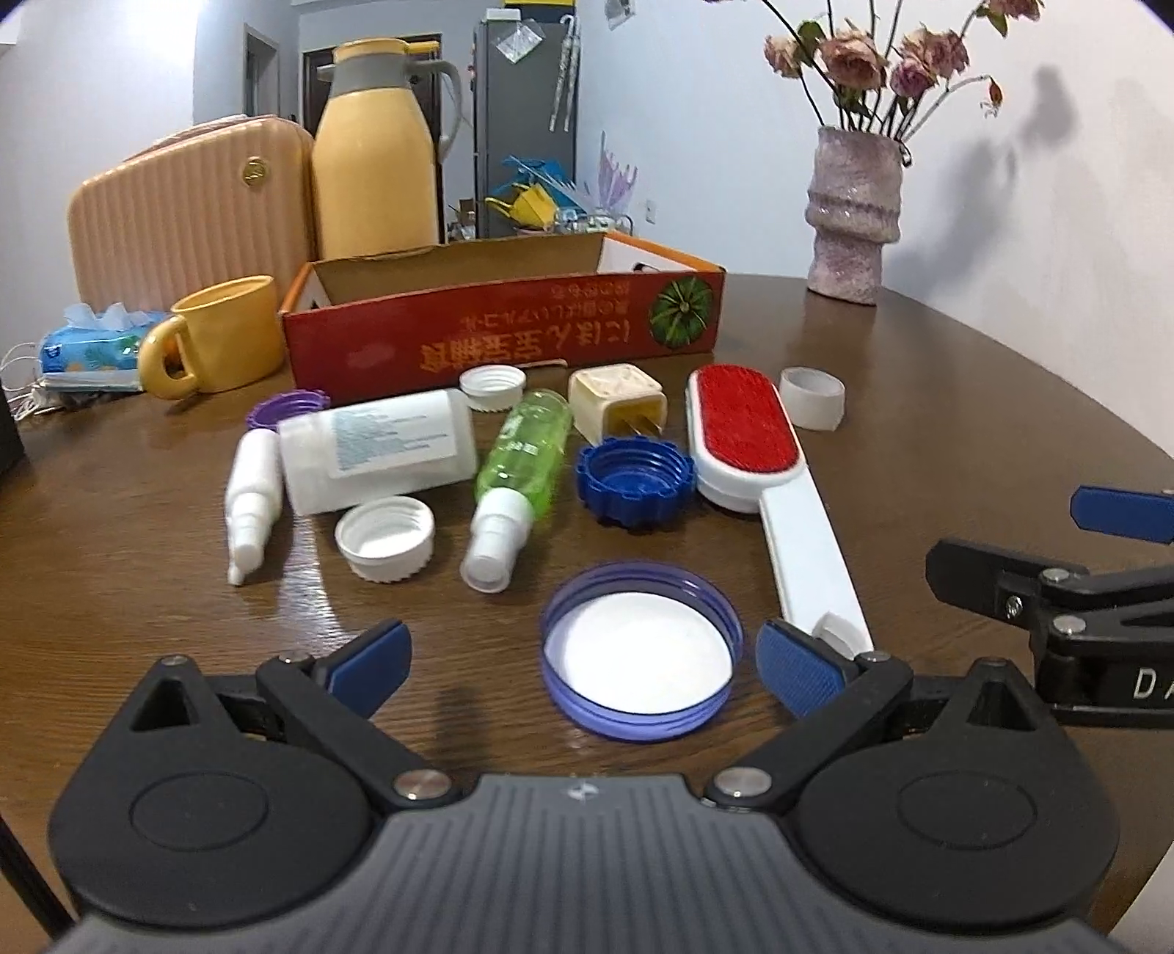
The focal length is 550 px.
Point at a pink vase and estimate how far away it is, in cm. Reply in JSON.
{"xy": [853, 210], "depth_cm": 58.3}
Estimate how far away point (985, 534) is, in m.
0.242
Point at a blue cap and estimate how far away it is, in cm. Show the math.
Pixel: (621, 472)
Edges: (577, 486), (696, 479)
Size in pixels = √((696 - 577)² + (486 - 479)²) = 119 px
True size ≈ 5.4 cm
Distance = focal length × true size / size in pixels = 550 × 5.4 / 119 = 25.0 cm
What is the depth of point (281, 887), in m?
0.037
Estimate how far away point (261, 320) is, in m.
0.381
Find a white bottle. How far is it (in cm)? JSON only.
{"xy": [254, 494], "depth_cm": 22.1}
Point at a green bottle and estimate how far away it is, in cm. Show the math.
Pixel: (523, 465)
Edges: (479, 473), (549, 507)
Size in pixels = √((549 - 479)² + (507 - 473)²) = 78 px
True size ≈ 3.3 cm
Distance = focal length × true size / size in pixels = 550 × 3.3 / 78 = 23.3 cm
